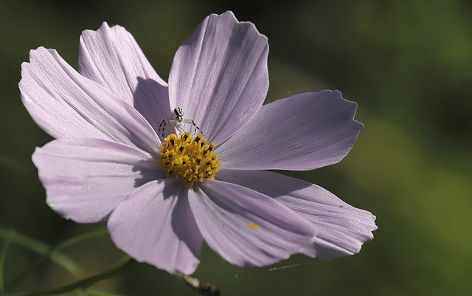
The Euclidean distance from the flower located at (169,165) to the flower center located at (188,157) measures 0.4 centimeters.
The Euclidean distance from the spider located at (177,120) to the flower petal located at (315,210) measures 3.4 centimeters.
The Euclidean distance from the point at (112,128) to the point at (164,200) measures 1.9 centimeters.
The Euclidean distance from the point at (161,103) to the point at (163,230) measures 3.9 centimeters.
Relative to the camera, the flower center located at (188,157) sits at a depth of 14.9 centimeters.
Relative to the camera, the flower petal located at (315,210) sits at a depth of 14.5 centimeters.
